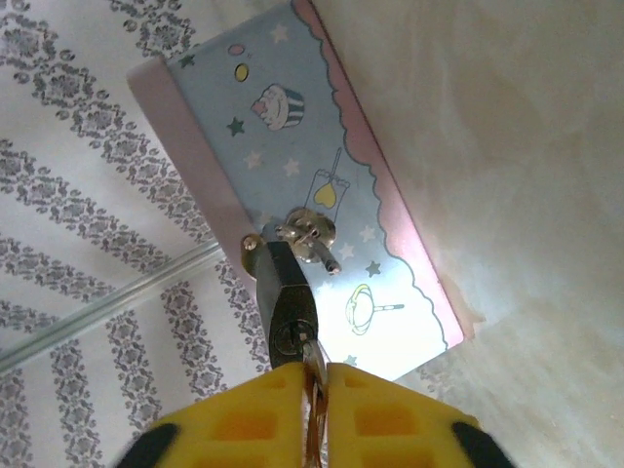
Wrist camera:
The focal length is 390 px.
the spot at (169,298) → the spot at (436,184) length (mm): 806
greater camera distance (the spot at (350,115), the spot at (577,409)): spot at (350,115)
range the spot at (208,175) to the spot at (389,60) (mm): 75
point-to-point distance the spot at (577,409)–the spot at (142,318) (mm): 850
